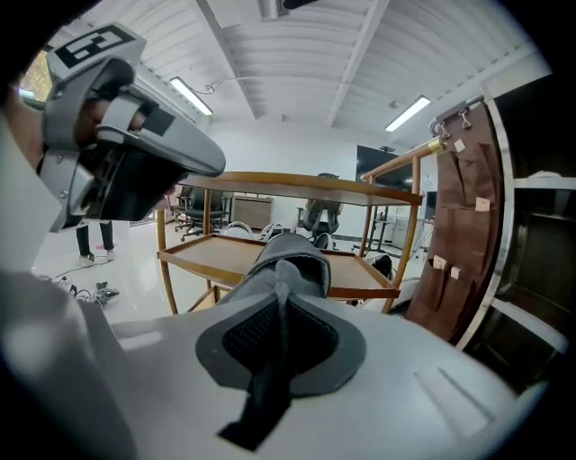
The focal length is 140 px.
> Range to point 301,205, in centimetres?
Somewhere near 296.5 centimetres.
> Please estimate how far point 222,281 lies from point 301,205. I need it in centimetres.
Somewhere around 279.7 centimetres.
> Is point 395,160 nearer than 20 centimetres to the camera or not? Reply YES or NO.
NO
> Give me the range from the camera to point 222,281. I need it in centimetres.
Around 28.0 centimetres.
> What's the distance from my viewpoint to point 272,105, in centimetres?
I'd estimate 237.1 centimetres.
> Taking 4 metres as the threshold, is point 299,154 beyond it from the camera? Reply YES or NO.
NO
